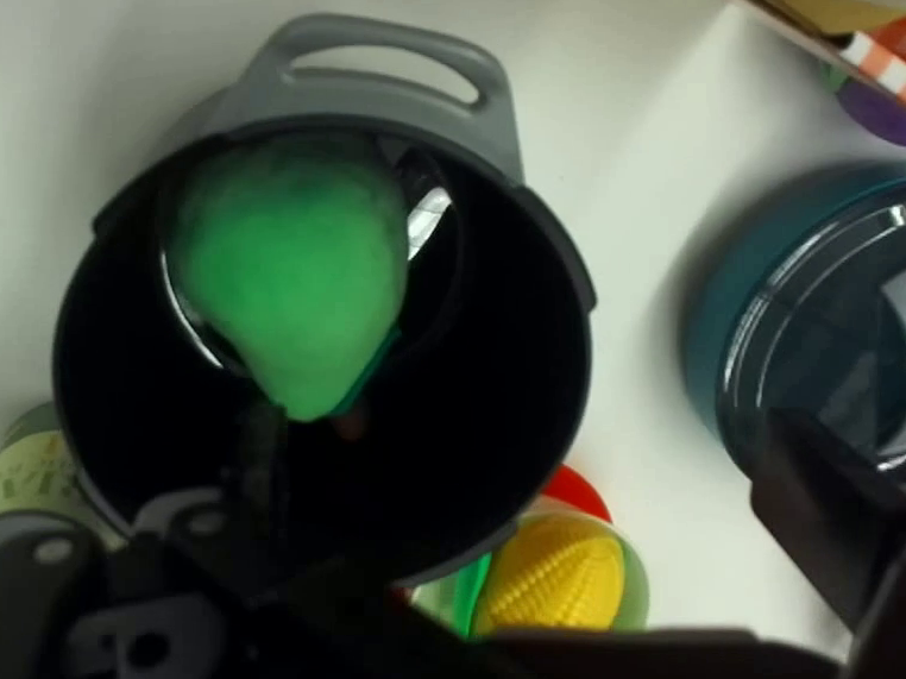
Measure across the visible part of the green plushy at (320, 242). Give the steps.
Actual size: about 5.3 cm
Endpoints: (218, 332), (394, 179)
Size in the image = sqrt((394 - 218)^2 + (332 - 179)^2) = 233 px
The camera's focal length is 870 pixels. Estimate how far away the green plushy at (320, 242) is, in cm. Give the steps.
Distance = focal length * actual size / size in the image = 870 * 5.3 / 233 = 19.8 cm
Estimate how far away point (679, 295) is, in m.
0.279
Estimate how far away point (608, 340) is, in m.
0.281
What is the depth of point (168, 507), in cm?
11.9
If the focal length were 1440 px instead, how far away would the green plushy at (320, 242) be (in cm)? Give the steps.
Distance = focal length * actual size / size in the image = 1440 * 5.3 / 233 = 32.8 cm
